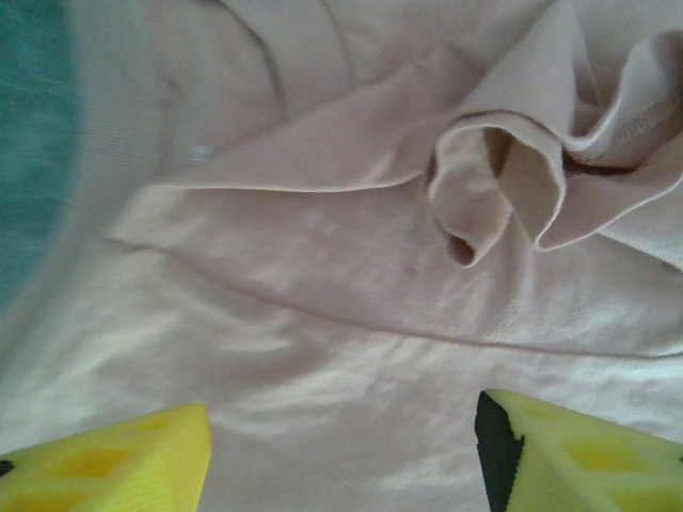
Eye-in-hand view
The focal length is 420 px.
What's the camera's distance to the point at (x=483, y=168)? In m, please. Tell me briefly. From the viewpoint of this photo, the point at (x=483, y=168) is 0.145 meters away.
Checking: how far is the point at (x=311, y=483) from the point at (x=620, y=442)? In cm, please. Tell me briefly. As the crow flies, the point at (x=311, y=483) to the point at (x=620, y=442) is 12.3 centimeters.
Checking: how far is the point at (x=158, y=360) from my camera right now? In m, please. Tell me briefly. In camera coordinates, the point at (x=158, y=360) has a depth of 0.148 meters.
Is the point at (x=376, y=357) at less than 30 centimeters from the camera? Yes.
